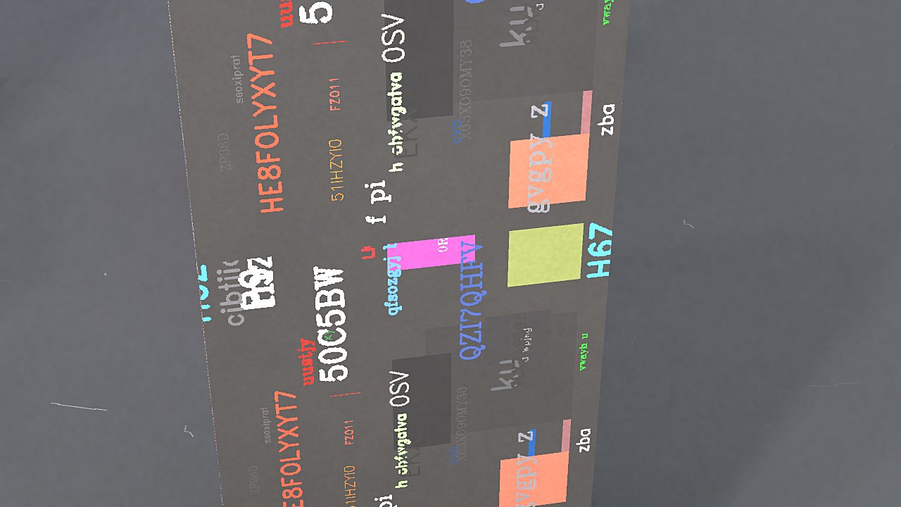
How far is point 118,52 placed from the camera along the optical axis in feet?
1.895

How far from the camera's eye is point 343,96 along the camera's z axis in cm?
24.5

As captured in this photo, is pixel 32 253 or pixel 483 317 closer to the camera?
pixel 483 317

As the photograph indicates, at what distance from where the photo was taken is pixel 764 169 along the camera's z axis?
1.690 feet

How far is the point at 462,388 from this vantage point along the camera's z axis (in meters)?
0.283

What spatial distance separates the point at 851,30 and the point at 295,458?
14.80 inches

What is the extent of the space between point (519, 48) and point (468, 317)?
0.052 metres

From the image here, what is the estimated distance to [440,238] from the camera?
0.264 m

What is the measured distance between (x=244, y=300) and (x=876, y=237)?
275 millimetres

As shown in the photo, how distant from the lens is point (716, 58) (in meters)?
0.576

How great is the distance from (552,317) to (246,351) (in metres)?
0.053

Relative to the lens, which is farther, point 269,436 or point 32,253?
point 32,253

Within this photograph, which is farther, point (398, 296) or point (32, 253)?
point (32, 253)

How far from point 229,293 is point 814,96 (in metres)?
0.340

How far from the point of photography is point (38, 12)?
60.3 cm

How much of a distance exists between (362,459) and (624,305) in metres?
0.181

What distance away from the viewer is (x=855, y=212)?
1.624 feet

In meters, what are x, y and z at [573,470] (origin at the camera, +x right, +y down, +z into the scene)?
(0.023, 0.041, 0.300)

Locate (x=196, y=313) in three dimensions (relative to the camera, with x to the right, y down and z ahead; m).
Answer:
(-0.072, 0.017, 0.452)

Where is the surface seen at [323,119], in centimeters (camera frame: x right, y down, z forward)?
(-2.0, -2.1, 24.6)

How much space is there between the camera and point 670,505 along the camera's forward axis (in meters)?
0.390
